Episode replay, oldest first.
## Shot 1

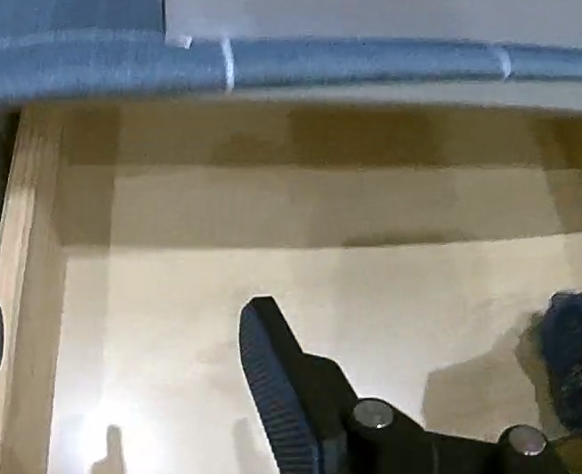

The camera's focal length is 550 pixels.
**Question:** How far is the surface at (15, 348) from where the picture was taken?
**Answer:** 8.0 inches

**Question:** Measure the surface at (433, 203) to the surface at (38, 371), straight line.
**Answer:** 10.3 inches

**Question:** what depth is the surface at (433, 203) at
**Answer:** 14.2 inches

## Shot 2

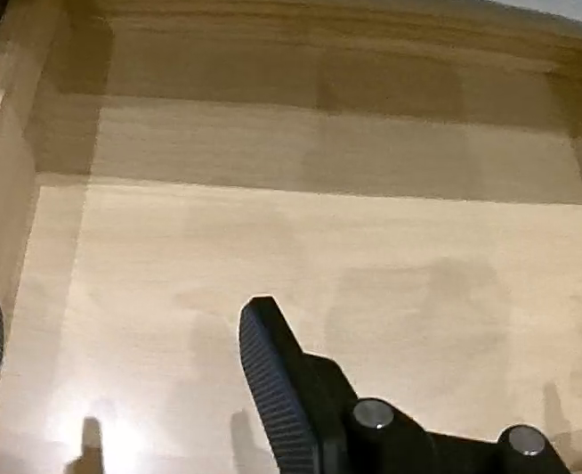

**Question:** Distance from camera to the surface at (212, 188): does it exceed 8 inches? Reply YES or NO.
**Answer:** YES

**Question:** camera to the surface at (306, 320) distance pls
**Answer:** 10.3 inches

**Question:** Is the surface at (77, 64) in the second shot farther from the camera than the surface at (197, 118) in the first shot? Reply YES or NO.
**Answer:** NO

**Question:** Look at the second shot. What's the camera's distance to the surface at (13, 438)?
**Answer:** 8.1 inches

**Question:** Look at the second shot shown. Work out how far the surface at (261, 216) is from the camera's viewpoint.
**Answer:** 11.0 inches

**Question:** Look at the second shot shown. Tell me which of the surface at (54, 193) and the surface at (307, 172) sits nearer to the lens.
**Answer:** The surface at (54, 193)

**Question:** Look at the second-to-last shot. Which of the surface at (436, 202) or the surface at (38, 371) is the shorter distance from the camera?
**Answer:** The surface at (38, 371)

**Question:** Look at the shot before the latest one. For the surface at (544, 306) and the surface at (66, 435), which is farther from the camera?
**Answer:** The surface at (544, 306)

